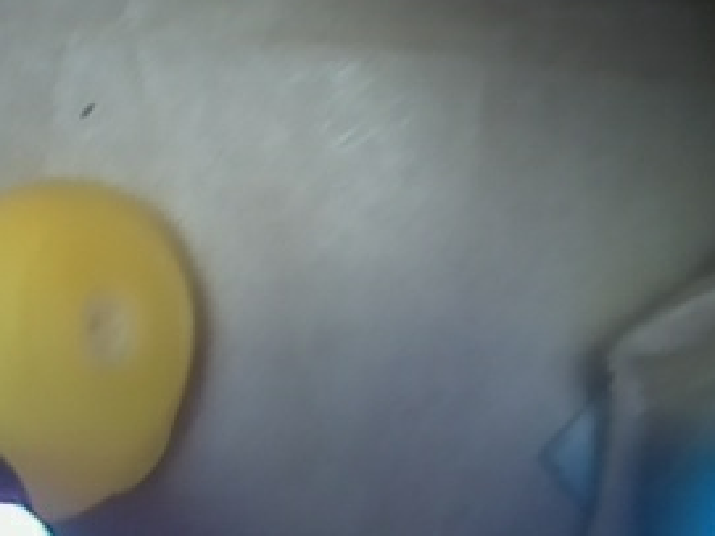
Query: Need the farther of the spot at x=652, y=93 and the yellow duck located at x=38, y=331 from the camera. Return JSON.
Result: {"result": "spot at x=652, y=93"}
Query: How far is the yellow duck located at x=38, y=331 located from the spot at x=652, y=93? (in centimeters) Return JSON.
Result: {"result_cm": 7.0}
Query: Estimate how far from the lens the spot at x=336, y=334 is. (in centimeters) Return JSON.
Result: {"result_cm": 9.8}
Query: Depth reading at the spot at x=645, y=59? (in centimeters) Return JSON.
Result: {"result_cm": 9.7}
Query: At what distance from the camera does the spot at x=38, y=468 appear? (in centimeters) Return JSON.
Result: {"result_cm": 8.0}
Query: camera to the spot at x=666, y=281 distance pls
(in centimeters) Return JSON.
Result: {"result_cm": 9.8}
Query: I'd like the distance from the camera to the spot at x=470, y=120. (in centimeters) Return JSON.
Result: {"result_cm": 9.8}
